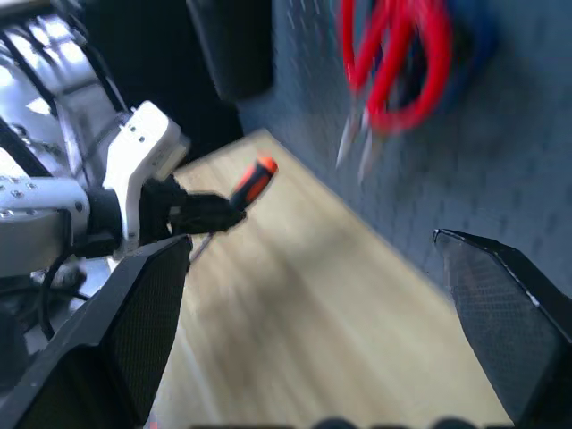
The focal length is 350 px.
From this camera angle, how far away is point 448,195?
0.278 meters

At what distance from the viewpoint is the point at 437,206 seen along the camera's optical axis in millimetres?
298

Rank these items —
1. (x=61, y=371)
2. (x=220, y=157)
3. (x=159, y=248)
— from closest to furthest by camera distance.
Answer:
(x=61, y=371), (x=159, y=248), (x=220, y=157)

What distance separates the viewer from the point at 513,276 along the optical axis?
7.1cm

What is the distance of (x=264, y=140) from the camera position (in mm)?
577

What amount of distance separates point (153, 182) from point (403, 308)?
257 millimetres

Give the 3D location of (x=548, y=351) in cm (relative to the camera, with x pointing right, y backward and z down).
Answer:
(4.7, -6.2, 2.4)

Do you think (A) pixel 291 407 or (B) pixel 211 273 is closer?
(A) pixel 291 407

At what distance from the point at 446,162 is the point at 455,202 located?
3.5 cm

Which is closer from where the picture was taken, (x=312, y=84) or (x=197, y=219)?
(x=197, y=219)

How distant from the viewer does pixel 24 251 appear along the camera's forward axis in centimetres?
22.3

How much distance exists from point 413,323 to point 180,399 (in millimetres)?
229

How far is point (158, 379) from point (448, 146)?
24.4 centimetres

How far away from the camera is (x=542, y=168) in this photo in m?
0.201

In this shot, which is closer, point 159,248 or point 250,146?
point 159,248

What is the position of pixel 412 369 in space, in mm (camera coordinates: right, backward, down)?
(113, -304, 134)

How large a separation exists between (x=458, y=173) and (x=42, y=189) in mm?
293

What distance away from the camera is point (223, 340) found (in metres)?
0.357

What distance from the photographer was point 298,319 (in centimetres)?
35.7

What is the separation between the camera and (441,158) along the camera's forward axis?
265mm

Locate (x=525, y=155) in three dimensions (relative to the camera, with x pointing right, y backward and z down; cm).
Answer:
(14.4, -20.5, -3.5)

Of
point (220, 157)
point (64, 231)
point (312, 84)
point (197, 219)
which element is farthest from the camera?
point (220, 157)

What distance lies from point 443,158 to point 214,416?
291 mm
